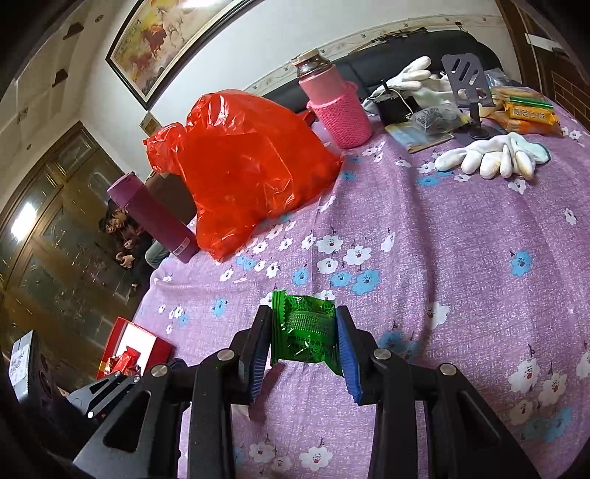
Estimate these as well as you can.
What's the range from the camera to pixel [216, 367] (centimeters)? 7.1 centimetres
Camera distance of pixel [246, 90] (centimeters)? 138.2 centimetres
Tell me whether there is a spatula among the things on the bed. Yes, a dark slotted one.
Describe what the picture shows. A black two-fingered gripper holds a shiny green packet over a purple cloth with white and blue flowers, on which lie a red plastic bag, a pink bottle, white gloves, a dark slotted spatula and some packets, with a framed picture on the wall and a wooden cabinet or door behind.
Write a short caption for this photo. A black gripper holds a shiny green packet above a purple floral cloth.
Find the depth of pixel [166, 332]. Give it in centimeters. 31.0 centimetres
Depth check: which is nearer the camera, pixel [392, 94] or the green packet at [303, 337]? the green packet at [303, 337]
